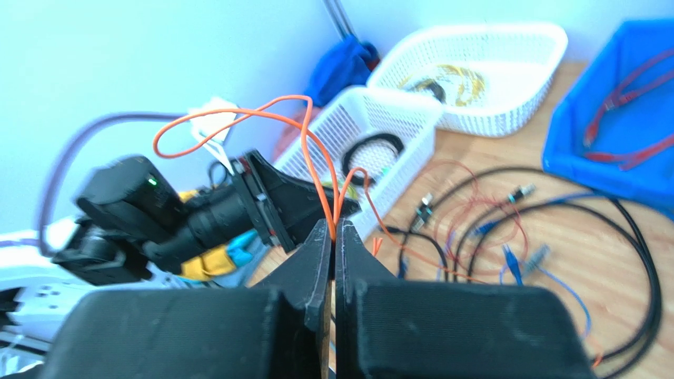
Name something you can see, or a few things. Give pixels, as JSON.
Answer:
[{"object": "thin orange wire", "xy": [237, 116]}]

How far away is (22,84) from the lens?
0.57m

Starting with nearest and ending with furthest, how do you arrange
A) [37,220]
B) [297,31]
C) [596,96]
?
1. [596,96]
2. [37,220]
3. [297,31]

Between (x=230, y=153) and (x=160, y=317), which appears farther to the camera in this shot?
(x=230, y=153)

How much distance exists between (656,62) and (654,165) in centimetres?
16.4

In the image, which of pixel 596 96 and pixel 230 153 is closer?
pixel 596 96

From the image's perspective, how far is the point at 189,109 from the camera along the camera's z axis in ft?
2.47

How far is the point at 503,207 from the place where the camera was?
0.53 meters

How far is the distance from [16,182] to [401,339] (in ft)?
2.66

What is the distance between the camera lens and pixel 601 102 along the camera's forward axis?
0.53 metres

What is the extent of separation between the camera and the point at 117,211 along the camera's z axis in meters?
0.27

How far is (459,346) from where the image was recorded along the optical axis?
30mm

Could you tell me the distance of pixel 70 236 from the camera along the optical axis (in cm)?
32.7

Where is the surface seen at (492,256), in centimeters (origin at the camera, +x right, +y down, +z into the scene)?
(23.5, 10.0, 49.6)

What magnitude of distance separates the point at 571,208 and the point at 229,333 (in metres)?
0.57

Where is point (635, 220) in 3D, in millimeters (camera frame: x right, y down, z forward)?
(394, 42, 438)

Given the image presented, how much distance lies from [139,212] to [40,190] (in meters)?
0.52

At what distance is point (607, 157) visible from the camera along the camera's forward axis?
48.2 cm
